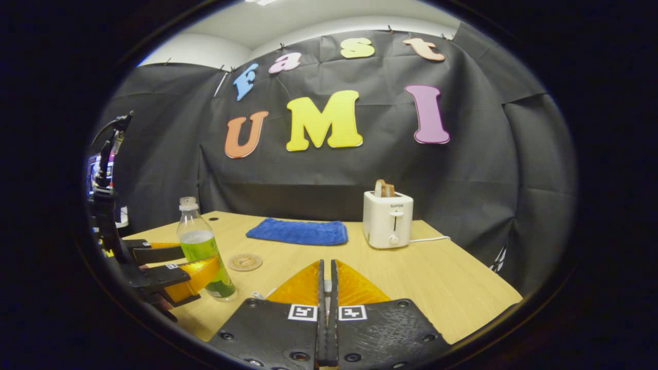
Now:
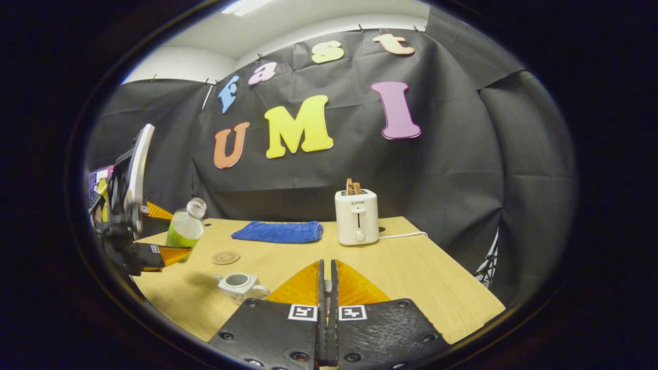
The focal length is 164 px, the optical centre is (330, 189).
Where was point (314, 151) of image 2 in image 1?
[341, 147]
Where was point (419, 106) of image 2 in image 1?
[448, 113]
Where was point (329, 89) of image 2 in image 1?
[359, 85]
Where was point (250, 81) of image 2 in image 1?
[271, 69]
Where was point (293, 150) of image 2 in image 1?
[317, 144]
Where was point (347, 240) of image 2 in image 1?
[380, 243]
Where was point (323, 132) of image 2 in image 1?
[353, 129]
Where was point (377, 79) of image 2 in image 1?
[409, 82]
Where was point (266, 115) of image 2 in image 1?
[289, 105]
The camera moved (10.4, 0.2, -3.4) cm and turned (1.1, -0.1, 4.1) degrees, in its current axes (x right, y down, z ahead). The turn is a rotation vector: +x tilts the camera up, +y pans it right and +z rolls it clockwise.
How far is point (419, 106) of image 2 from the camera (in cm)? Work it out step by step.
Same point in image 1: (448, 113)
Lens distortion: too large to triangulate
Estimated depth ≈ 51.7 cm
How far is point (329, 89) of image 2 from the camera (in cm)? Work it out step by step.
Same point in image 1: (359, 85)
Lens distortion: too large to triangulate
Estimated depth ≈ 66.3 cm
